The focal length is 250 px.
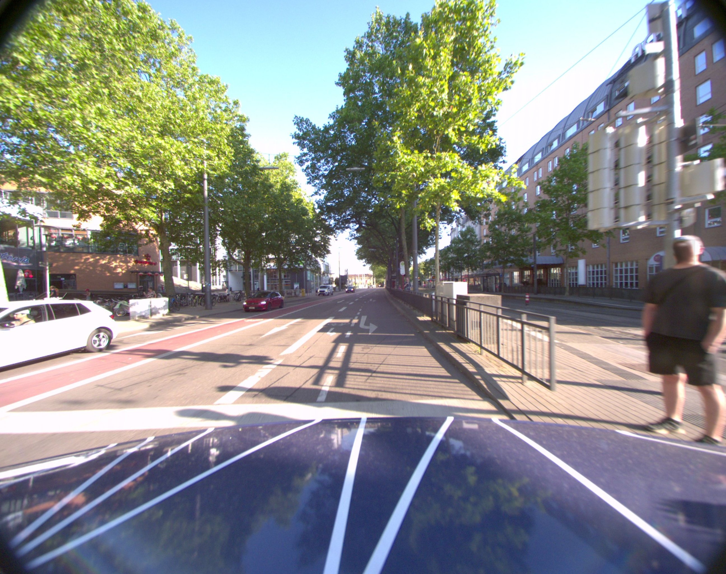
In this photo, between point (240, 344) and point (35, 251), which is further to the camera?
point (35, 251)

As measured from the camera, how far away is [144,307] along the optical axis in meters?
13.1

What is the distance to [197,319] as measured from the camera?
14.6 m

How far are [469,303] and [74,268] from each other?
49.0 meters

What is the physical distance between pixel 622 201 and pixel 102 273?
50459mm

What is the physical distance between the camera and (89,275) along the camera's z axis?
3412 centimetres

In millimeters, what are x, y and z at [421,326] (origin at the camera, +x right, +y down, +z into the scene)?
(2007, 1278, 9031)

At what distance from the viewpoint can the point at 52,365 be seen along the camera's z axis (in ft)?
20.5

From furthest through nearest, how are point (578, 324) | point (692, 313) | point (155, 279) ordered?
1. point (155, 279)
2. point (578, 324)
3. point (692, 313)

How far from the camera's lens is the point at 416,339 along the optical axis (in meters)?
7.44

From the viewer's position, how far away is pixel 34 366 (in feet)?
18.0

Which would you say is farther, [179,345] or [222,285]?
[222,285]

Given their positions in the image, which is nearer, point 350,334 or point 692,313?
point 692,313

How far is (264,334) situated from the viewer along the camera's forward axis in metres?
9.32

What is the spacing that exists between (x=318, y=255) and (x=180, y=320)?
89.3 ft

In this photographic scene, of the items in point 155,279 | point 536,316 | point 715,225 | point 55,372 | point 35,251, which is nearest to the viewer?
point 55,372

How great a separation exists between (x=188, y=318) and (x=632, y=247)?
43.1m

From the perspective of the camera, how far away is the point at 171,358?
6456 mm

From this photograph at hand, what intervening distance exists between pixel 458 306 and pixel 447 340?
114 centimetres

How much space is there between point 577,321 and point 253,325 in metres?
13.8

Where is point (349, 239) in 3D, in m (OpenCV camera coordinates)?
(-1.91, -6.32, 32.11)

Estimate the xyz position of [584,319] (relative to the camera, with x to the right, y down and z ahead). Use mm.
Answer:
(9381, 1279, 10857)

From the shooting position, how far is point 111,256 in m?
35.6
